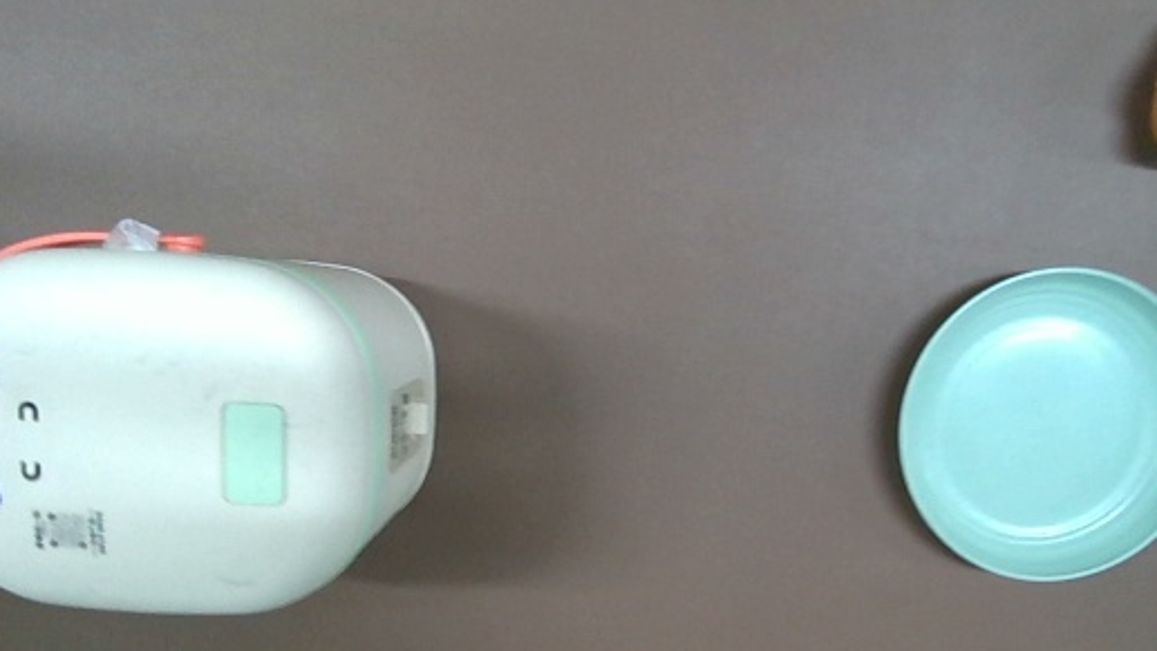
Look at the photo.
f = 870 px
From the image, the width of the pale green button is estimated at 2.5 centimetres.
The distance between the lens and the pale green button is 36.2 centimetres.
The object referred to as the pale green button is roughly 4.4 centimetres long.
